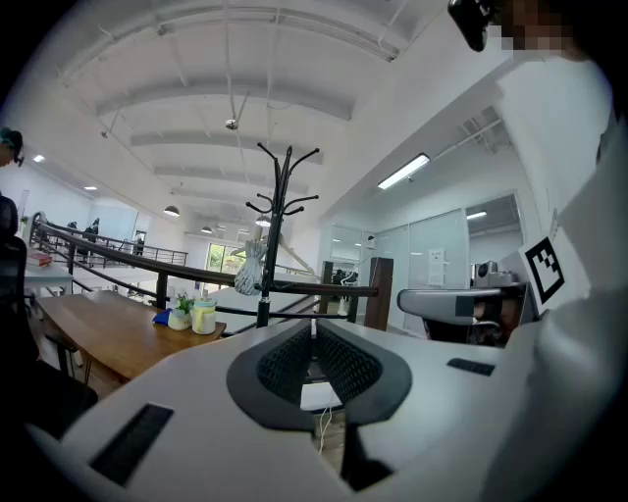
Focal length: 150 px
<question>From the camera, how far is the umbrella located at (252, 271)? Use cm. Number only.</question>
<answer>54.8</answer>
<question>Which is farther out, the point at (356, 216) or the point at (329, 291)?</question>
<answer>point at (356, 216)</answer>
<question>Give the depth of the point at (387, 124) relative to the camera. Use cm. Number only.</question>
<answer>113.7</answer>
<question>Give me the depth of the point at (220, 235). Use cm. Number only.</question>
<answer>622.4</answer>
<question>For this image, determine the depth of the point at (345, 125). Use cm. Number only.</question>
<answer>209.7</answer>
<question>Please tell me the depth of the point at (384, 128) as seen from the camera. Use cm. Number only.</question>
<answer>118.1</answer>
